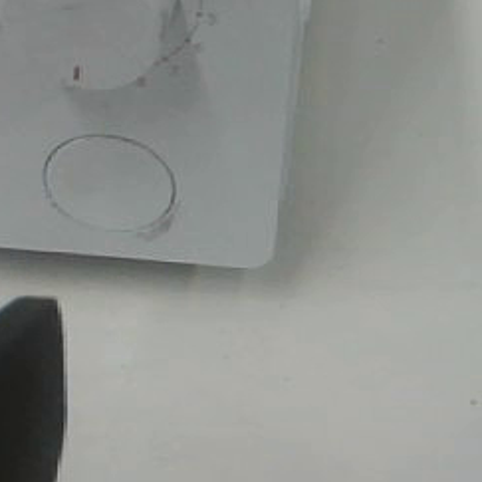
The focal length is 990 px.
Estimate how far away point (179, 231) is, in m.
0.282
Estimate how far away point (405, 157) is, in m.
0.367
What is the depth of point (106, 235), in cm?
28.2
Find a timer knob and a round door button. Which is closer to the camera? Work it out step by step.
Timer knob: at (88, 4), depth: about 22.2 cm
Round door button: at (108, 183), depth: about 27.1 cm
Comparison: 22.2 < 27.1
Closer: timer knob
